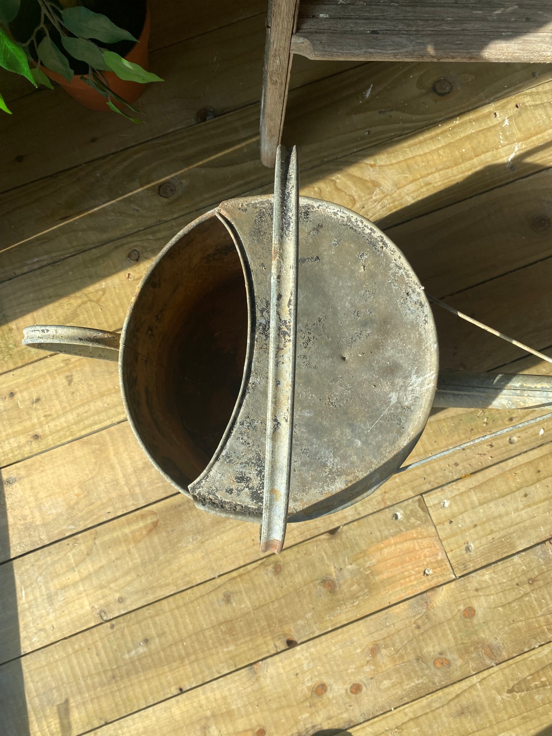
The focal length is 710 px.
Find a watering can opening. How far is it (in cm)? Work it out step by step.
Position in the image: (186, 349)
Edge pixels: (170, 481), (206, 214)
Apparent span = sqrt((206 - 170)**2 + (481 - 214)**2) = 269 px
Real span ~ 20.0 cm
Distance = focal length * real span / apparent span = 710 * 20.0 / 269 = 52.8 cm
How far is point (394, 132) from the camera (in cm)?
58.2
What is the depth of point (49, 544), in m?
0.59
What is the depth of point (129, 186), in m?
0.59
